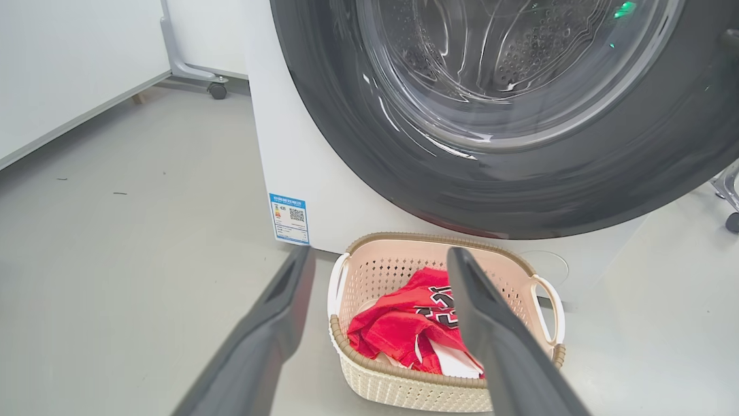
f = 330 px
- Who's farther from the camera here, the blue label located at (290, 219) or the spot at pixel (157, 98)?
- the spot at pixel (157, 98)
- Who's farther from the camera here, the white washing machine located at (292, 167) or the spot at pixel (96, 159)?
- the spot at pixel (96, 159)
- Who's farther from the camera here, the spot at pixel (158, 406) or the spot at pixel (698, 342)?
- the spot at pixel (698, 342)
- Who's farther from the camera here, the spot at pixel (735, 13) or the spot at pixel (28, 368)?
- the spot at pixel (28, 368)
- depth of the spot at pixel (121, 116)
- ~37.3 inches
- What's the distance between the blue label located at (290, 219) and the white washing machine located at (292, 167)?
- ~4.5 inches
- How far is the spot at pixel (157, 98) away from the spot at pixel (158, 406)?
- ~37.5 inches
